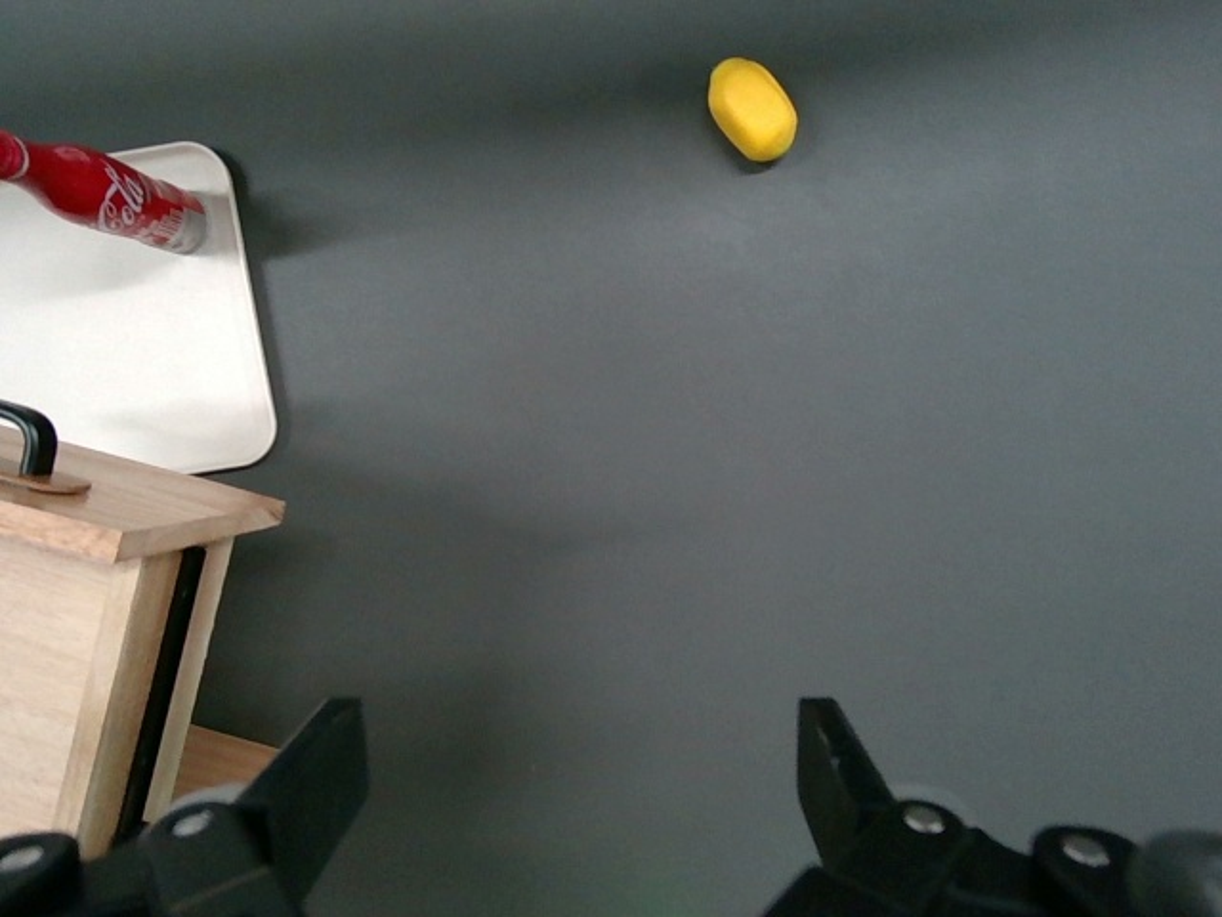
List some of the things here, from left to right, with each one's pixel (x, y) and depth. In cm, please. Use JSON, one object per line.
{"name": "red Coca-Cola bottle", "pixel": [84, 186], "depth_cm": 48.5}
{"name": "wooden box", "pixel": [109, 593], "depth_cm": 32.6}
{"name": "white tray", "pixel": [132, 350], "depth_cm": 62.3}

